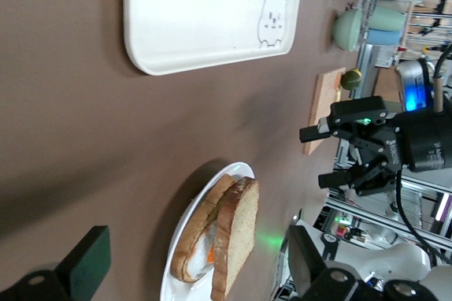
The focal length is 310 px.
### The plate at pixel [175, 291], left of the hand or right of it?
Left

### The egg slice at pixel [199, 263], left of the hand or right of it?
Left

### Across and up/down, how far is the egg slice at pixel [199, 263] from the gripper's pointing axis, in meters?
Left 0.014 m, down 0.139 m

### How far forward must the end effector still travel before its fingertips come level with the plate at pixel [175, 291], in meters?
0.193 m

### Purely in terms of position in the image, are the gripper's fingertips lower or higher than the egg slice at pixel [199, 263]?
Higher

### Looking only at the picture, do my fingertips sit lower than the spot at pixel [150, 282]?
No

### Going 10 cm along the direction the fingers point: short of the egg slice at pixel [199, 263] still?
Yes

